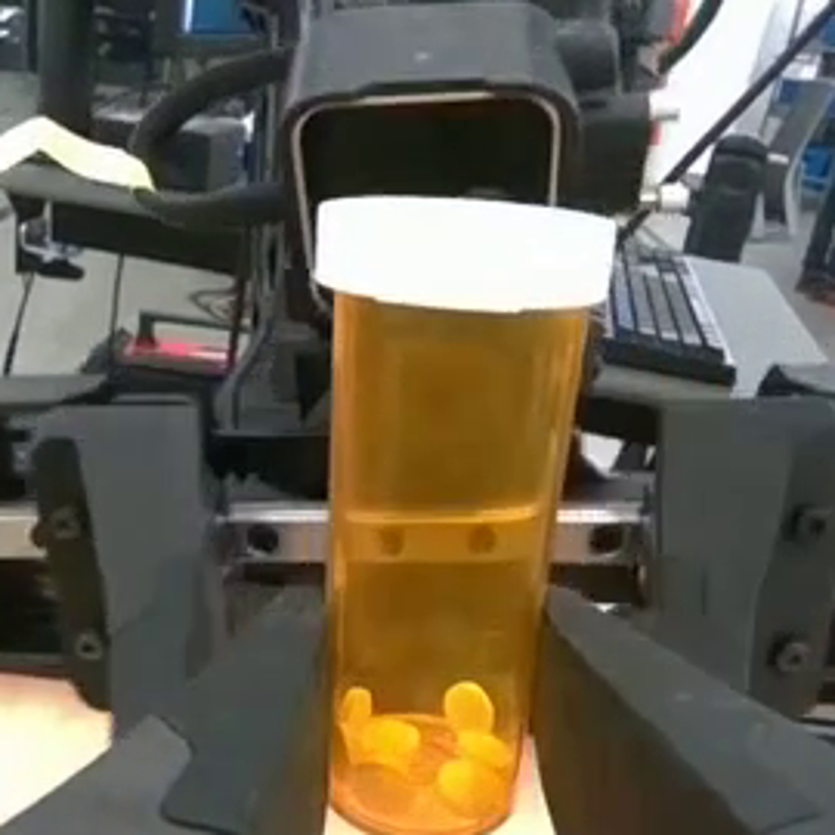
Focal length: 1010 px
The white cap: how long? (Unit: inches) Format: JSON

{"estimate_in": 1.0}

